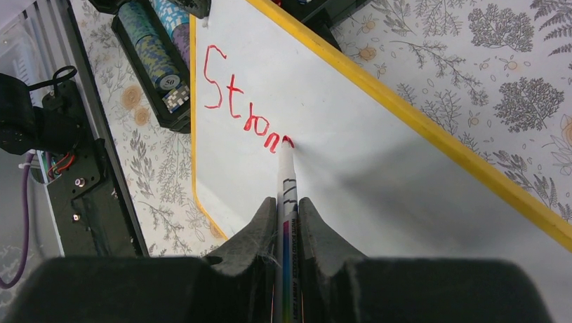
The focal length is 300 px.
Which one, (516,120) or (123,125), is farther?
(123,125)

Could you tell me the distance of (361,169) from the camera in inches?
6.16

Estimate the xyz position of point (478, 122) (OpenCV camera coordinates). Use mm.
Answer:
(209, -43, 325)

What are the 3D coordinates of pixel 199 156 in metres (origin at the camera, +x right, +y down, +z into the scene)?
(-0.086, -0.005, 0.305)

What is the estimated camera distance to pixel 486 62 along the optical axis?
1.090 feet

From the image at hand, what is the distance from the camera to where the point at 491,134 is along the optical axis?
0.319 meters

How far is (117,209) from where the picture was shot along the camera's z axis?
0.446m

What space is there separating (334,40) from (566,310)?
31.8cm

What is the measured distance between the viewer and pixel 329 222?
0.647 feet

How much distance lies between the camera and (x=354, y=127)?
0.147m

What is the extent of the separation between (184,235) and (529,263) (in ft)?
1.244

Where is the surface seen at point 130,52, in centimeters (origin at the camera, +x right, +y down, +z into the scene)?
(-21.3, -14.9, 41.9)

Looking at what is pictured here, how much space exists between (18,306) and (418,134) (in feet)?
0.415

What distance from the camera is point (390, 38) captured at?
0.369 metres

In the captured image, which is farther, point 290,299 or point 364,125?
point 364,125

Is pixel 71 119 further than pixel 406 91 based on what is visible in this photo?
Yes

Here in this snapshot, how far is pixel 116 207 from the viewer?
44.7 centimetres

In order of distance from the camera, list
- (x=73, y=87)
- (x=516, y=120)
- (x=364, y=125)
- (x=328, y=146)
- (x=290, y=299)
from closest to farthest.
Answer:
(x=290, y=299), (x=364, y=125), (x=328, y=146), (x=516, y=120), (x=73, y=87)

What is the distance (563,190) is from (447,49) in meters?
0.189

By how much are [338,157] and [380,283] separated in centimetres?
13.6

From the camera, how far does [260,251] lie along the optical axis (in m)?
0.082

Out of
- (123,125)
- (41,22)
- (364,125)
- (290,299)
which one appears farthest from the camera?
(41,22)

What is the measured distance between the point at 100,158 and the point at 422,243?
483 mm
